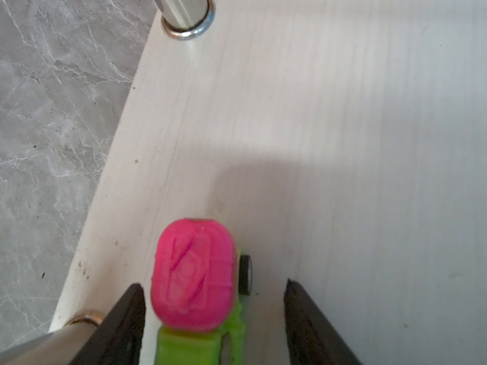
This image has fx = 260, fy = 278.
How far should the hand move laterally to line up with the chrome leg near x=17, y=354?
(1) right 6 cm
(2) left 6 cm
Answer: 2
For the tool to point directly at the pink-and-green truck near x=192, y=281, does it move up or down in the camera picture?
(1) down
(2) up
Answer: 2
